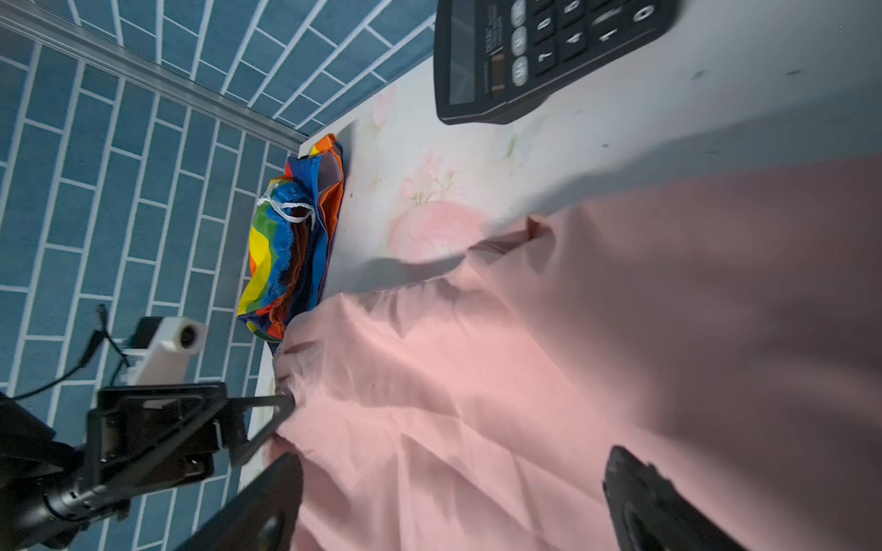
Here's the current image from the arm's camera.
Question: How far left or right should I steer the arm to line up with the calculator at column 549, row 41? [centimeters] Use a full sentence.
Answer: To line the gripper up with the calculator at column 549, row 41, it needs to move 6.3 cm right.

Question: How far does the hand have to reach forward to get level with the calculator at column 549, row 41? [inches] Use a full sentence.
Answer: Projected onto the approach axis, the distance from the fingertips to the calculator at column 549, row 41 comes to 6.4 in.

